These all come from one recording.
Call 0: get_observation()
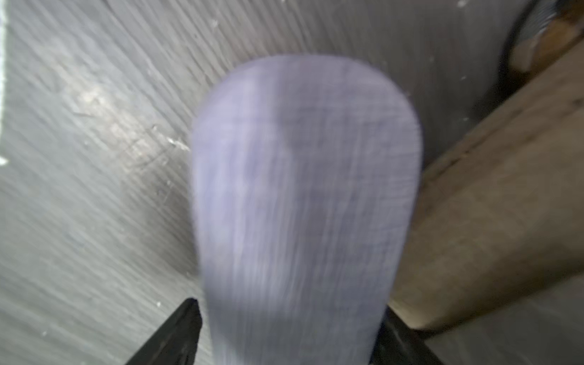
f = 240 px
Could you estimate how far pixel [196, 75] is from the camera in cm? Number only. 7.6
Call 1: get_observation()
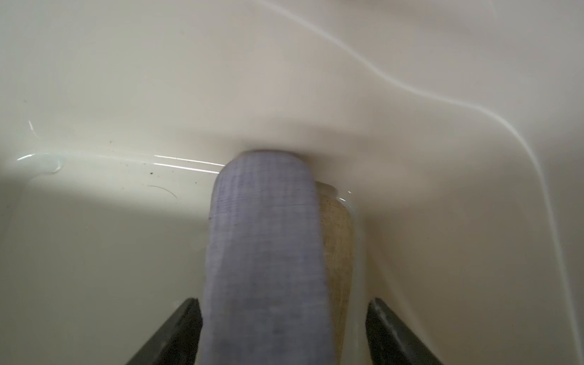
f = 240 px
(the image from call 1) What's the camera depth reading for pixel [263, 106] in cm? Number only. 8.0
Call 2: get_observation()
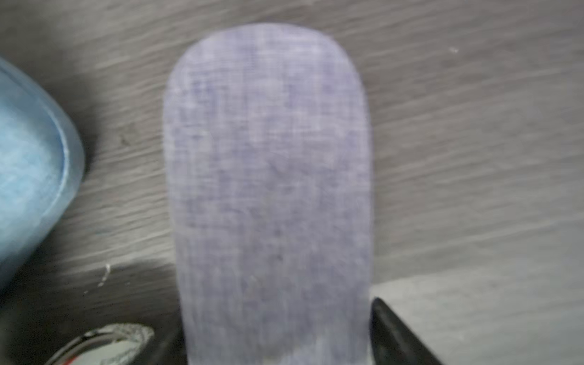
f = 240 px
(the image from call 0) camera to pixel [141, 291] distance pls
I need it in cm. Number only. 10.3
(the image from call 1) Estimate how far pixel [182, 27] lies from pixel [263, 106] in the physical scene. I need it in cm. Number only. 3.1
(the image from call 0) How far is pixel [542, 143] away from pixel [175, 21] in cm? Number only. 10.8
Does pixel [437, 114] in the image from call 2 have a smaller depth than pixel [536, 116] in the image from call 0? No
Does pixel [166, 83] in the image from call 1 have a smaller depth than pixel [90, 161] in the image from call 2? Yes
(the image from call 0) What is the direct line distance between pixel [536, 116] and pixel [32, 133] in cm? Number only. 14.8
